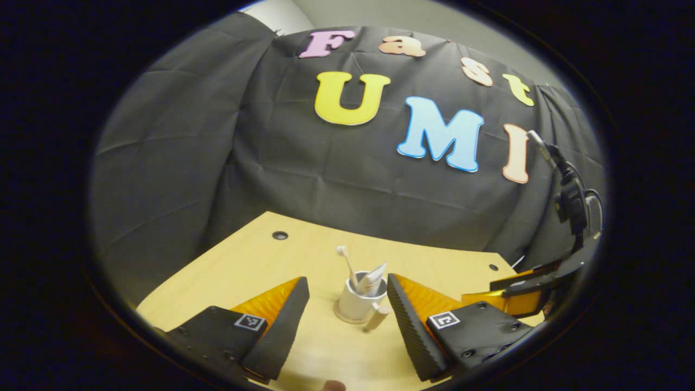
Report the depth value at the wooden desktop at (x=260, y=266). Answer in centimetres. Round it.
Approximately 42 cm

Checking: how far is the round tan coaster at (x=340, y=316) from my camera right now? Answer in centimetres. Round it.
Approximately 31 cm

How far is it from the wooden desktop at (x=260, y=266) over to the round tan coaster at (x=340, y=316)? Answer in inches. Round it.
Approximately 11 in

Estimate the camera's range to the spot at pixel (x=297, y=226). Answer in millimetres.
Approximately 704 mm

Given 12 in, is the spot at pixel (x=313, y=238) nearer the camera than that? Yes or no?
No

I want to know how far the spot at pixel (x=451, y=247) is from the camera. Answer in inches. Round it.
Approximately 33 in

